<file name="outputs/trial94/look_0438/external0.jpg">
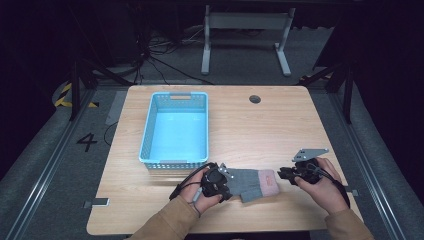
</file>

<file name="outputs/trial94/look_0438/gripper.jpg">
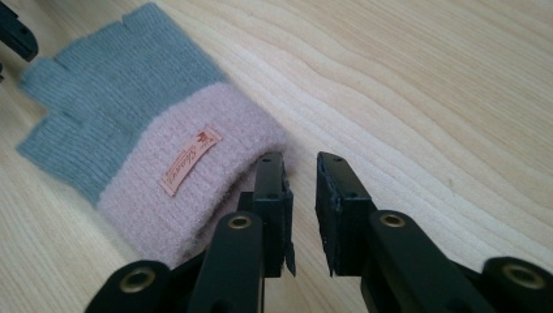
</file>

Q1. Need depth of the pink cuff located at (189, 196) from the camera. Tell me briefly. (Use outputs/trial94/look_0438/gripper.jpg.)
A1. 0.115 metres.

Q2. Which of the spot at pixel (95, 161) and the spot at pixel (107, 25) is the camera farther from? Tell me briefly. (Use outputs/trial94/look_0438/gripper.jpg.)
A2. The spot at pixel (107, 25) is further away.

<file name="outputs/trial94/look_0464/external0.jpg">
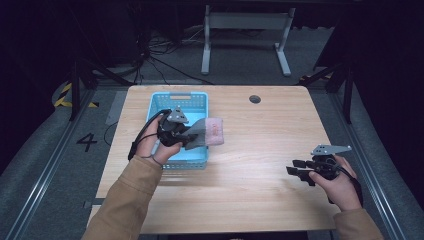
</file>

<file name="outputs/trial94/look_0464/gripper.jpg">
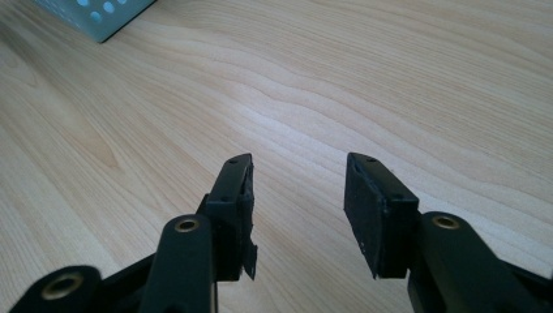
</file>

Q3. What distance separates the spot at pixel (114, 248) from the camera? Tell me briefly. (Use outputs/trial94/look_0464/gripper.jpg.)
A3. The depth is 0.170 metres.

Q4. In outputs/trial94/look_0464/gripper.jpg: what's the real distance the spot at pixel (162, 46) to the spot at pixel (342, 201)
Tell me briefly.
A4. Looks like 0.211 metres.

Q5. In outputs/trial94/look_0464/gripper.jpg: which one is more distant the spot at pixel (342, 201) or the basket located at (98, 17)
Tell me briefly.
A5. Probably the basket located at (98, 17).

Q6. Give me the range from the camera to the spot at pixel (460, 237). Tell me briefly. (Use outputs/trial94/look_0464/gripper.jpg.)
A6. Somewhere near 0.063 metres.

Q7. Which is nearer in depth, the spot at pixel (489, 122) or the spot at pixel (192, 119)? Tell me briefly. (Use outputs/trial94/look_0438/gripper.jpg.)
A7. Closer: the spot at pixel (192, 119)

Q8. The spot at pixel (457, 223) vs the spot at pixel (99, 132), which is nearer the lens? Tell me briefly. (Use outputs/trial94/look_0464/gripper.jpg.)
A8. Looks like the spot at pixel (457, 223).

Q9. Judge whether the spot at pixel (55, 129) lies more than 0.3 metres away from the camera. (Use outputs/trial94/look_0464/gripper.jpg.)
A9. No

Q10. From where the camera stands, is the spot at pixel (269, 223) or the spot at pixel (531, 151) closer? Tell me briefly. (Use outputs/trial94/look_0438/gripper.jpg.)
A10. It's the spot at pixel (269, 223).

